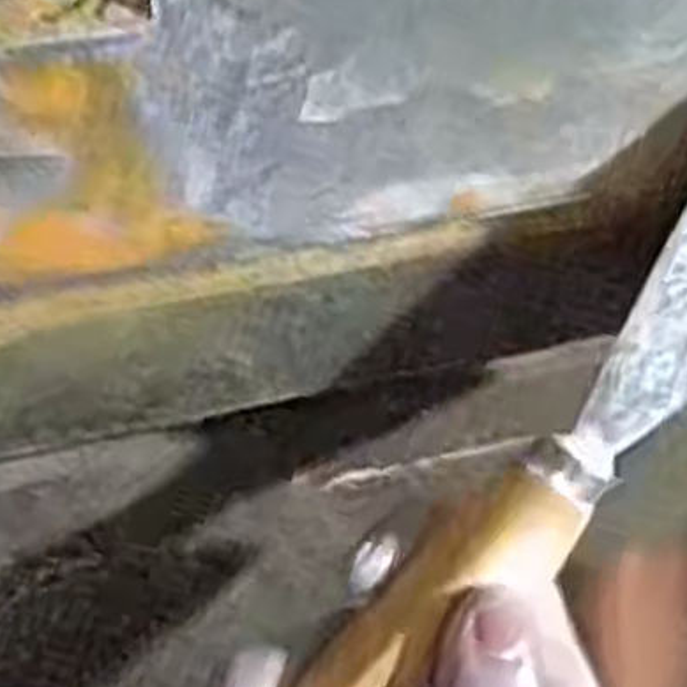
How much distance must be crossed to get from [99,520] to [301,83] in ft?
0.370

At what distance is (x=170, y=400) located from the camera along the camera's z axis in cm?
26.2

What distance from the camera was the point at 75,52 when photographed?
21.2cm

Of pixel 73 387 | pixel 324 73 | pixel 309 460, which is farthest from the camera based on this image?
pixel 309 460

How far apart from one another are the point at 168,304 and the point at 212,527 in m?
0.068

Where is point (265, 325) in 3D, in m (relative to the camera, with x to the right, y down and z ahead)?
(-0.015, -0.004, 0.254)

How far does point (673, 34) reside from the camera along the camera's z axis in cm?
23.0

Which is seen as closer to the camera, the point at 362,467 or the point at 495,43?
the point at 495,43

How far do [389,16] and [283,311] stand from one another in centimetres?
6.3

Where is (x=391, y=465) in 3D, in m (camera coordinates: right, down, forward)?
(0.011, 0.028, 0.295)

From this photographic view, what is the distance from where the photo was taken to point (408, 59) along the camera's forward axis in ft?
0.735

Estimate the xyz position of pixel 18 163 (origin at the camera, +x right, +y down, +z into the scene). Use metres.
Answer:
(-0.054, -0.030, 0.221)

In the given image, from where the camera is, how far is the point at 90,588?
0.973ft

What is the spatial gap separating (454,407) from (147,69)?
0.113 meters

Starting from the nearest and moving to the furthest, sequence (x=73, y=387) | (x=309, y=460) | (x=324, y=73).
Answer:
1. (x=324, y=73)
2. (x=73, y=387)
3. (x=309, y=460)

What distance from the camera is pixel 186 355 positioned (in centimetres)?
25.5

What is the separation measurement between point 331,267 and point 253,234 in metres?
0.017

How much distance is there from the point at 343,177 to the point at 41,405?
76mm

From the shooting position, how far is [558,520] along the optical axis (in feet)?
0.793

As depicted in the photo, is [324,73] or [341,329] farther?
[341,329]

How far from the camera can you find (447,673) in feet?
0.772

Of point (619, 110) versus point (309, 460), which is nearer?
point (619, 110)

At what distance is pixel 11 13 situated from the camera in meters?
0.208
